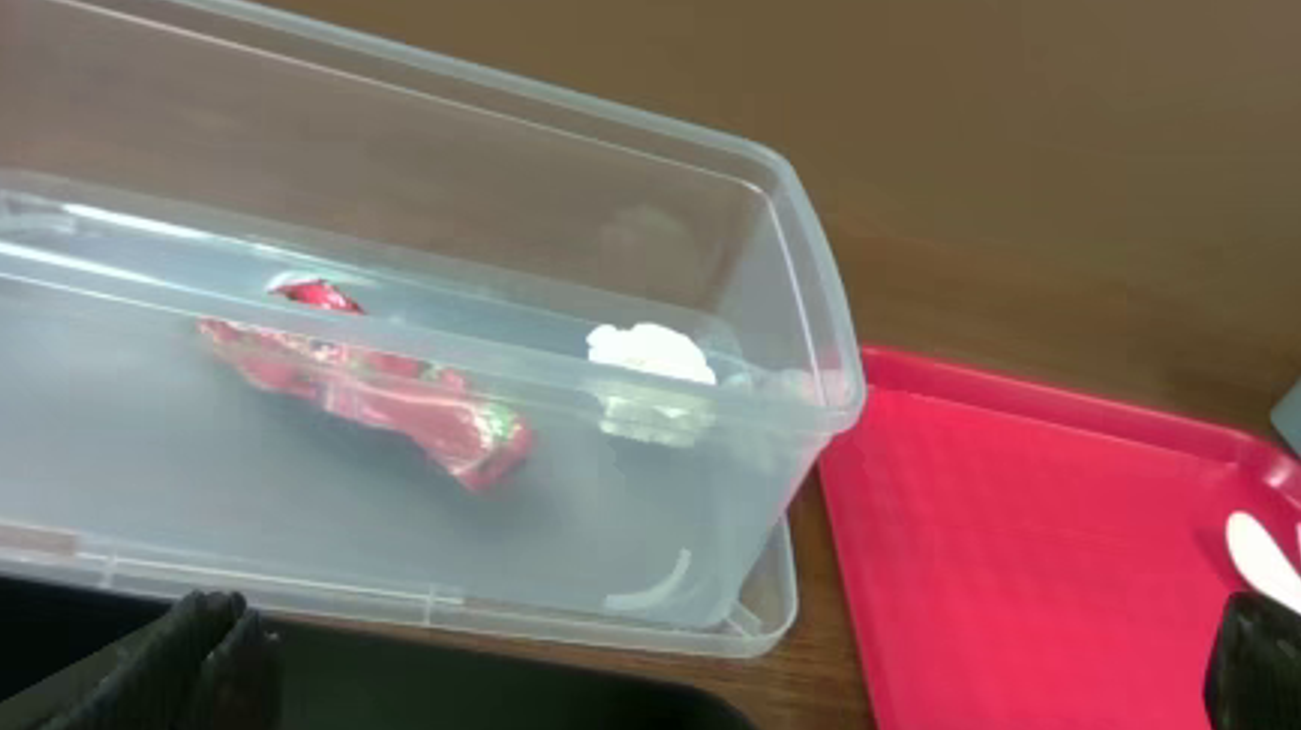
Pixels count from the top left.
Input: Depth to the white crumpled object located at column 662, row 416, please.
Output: 24.7 centimeters
